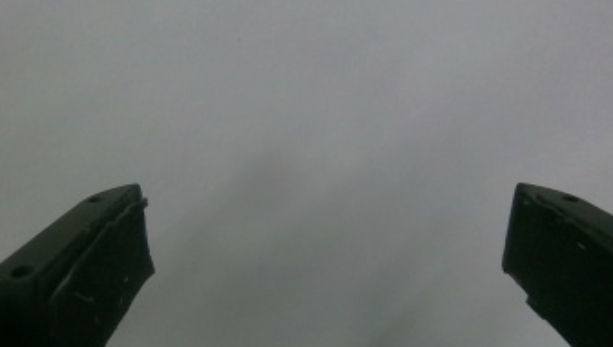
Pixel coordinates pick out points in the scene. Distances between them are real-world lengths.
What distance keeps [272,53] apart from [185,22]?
1.35 inches

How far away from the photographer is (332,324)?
0.152 m

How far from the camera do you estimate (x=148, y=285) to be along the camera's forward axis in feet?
0.451

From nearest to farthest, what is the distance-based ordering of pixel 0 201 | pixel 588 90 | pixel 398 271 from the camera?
pixel 0 201, pixel 398 271, pixel 588 90

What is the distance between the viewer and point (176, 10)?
14.5cm

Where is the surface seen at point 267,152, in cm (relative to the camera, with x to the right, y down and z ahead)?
(-1.5, -0.8, 14.9)

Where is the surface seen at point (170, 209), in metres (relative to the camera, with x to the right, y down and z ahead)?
(-0.049, 0.013, 0.141)

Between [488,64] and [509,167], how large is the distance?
0.044 meters

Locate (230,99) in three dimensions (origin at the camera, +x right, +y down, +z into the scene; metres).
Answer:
(-0.029, -0.028, 0.147)

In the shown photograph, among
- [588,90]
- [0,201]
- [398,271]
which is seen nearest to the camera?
[0,201]

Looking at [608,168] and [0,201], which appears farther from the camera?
[608,168]

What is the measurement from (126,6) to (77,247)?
0.364 feet

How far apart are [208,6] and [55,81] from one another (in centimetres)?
6.1

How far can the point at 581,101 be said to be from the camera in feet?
0.590

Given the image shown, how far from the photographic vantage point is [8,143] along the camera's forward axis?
0.427 feet

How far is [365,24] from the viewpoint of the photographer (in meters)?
0.161

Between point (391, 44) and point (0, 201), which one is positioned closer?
point (0, 201)

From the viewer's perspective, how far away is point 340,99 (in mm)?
157

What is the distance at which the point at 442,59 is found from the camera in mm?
167

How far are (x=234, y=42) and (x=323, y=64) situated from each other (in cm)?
3.5

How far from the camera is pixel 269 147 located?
0.150 m

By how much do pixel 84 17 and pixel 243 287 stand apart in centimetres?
11.3
